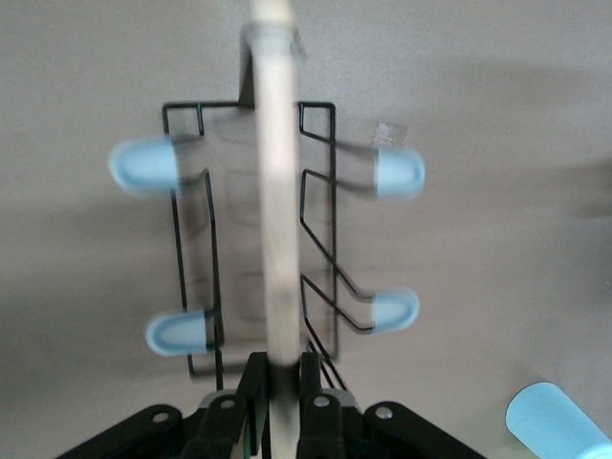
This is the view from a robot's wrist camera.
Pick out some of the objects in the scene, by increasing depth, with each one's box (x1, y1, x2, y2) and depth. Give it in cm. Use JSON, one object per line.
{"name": "light blue cup", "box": [108, 136, 179, 192], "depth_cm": 14.1}
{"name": "light blue cup", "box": [145, 311, 208, 356], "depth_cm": 16.3}
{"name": "light blue cup", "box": [375, 148, 426, 198], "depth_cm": 16.4}
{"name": "light blue cup", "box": [371, 290, 420, 333], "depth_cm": 18.2}
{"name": "black wire rack", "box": [163, 101, 371, 389], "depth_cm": 34.2}
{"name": "light blue cup", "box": [506, 382, 612, 459], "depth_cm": 39.2}

